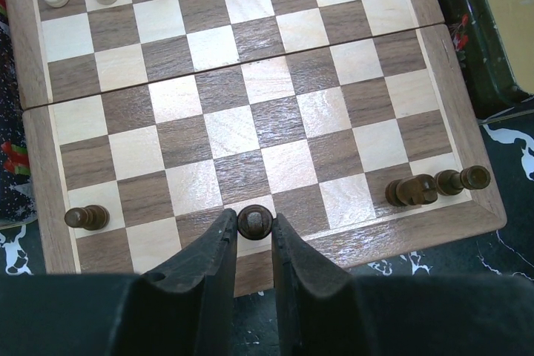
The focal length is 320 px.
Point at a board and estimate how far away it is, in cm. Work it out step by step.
Position in the image: (287, 133)
Edges: (39, 216), (477, 128)
Span in pixels = sqrt((477 - 39)^2 + (216 - 128)^2) = 447 px
True span: about 28.4 cm
Distance from the camera = focal length * true span / span in pixels = 320 * 28.4 / 447 = 20.3 cm
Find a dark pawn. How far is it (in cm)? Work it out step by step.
Position in the image: (88, 218)
Edges: (64, 217), (109, 217)
Span in pixels = 109 - 64 = 45 px
True span: about 2.6 cm
Distance from the camera = focal length * true span / span in pixels = 320 * 2.6 / 45 = 18.5 cm
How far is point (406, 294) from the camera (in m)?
0.032
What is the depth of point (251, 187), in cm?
20.0
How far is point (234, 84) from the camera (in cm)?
20.8
